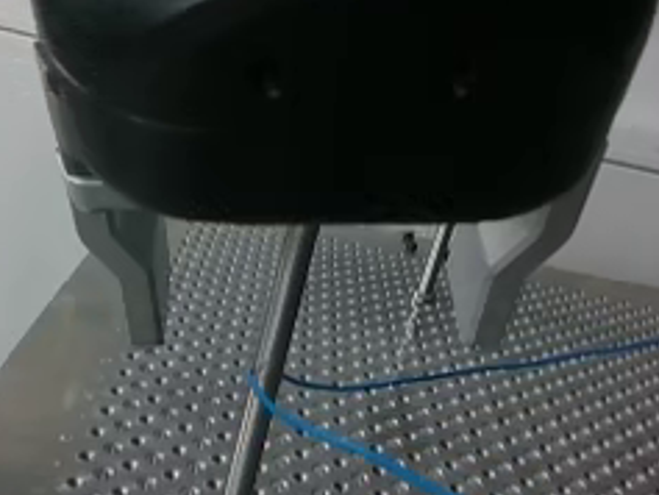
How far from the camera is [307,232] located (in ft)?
0.979

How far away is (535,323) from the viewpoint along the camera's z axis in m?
0.668

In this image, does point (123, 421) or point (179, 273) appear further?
point (179, 273)

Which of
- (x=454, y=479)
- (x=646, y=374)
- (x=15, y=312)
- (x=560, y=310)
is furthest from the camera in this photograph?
(x=15, y=312)

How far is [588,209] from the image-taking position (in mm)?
1275

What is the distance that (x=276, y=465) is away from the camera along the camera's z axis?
409 millimetres

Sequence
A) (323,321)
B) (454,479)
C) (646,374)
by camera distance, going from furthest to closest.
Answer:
(646,374) > (323,321) > (454,479)

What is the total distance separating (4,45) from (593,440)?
3.272 feet

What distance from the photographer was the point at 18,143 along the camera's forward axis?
4.048ft

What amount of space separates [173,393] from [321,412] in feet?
0.268

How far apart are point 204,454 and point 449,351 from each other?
0.233 m

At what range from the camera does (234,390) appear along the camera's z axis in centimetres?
46.3

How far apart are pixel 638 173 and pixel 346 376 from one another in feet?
2.859

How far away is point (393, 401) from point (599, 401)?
15.4cm

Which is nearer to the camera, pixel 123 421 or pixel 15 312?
pixel 123 421

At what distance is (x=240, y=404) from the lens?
0.450m

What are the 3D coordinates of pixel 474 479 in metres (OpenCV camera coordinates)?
(0.075, 0.120, 0.442)

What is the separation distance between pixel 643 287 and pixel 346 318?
36.2 centimetres

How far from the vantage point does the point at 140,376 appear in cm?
45.1

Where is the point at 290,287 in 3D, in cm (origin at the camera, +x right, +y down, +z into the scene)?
(-1.4, 1.5, 30.7)

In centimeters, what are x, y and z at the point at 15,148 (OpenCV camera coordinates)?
(-47.0, -14.8, 123.7)

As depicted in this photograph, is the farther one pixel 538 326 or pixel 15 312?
pixel 15 312

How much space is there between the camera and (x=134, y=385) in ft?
1.460
